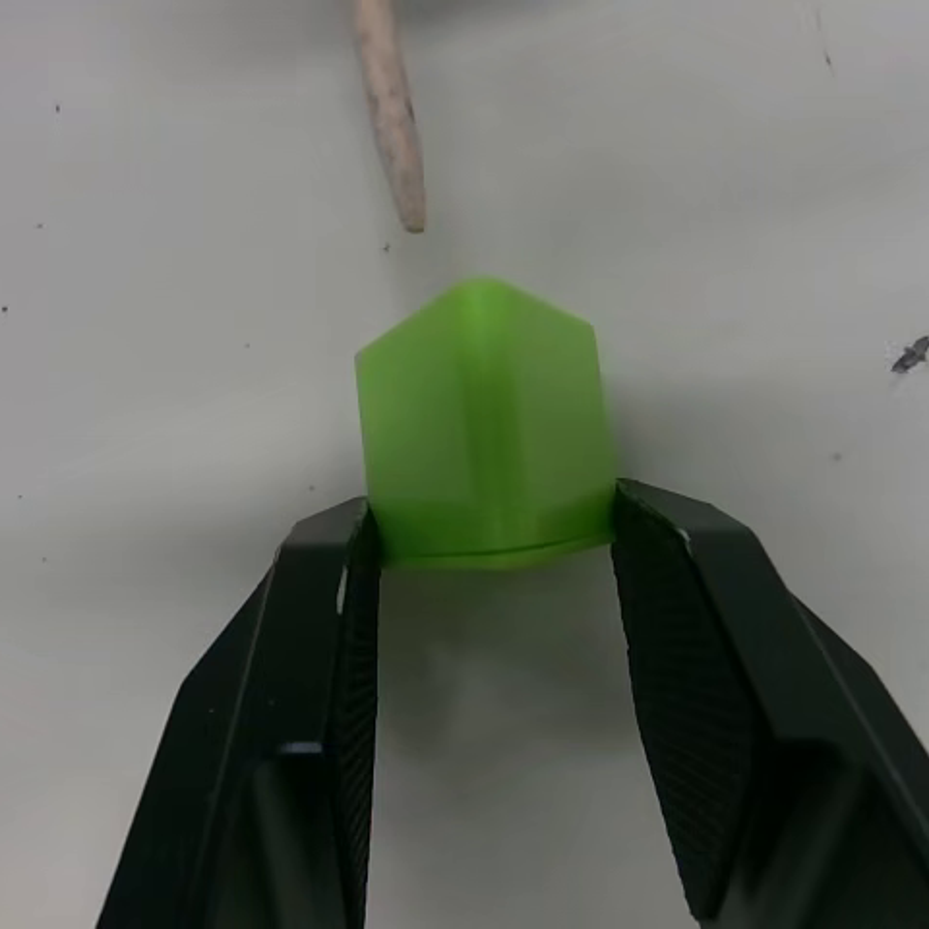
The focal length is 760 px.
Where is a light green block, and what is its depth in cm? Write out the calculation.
Location: (477, 426)
Endpoints: (467, 282), (503, 568)
Span in the image = √((503 − 467)² + (568 − 282)²) = 288 px
Physical span ≈ 3.0 cm
Depth = focal length × physical span ÷ span in the image = 760 × 3.0 ÷ 288 = 7.9 cm
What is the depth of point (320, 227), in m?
0.11
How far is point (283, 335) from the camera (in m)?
0.11
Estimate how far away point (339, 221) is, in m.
0.11
